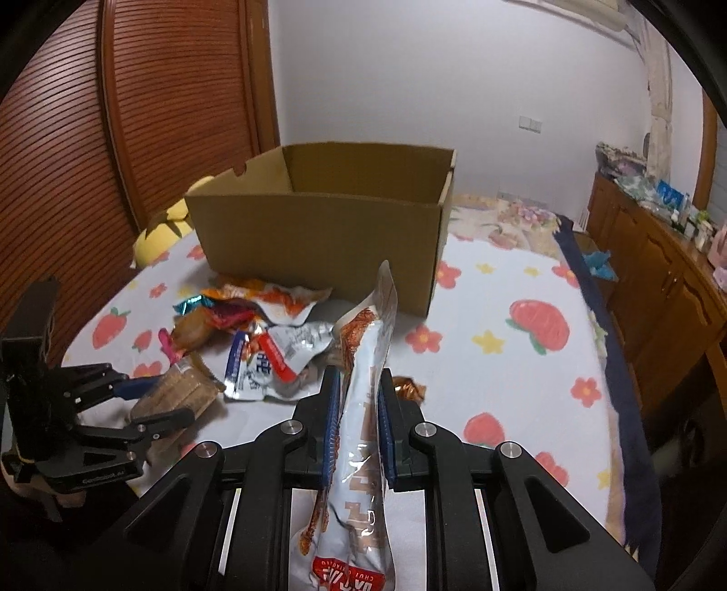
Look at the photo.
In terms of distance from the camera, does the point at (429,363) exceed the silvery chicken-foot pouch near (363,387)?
Yes.

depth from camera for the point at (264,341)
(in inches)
Its depth is about 9.5in.

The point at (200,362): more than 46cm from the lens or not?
No.

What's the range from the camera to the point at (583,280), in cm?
Somewhere near 74.5cm.

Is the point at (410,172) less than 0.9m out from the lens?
Yes.

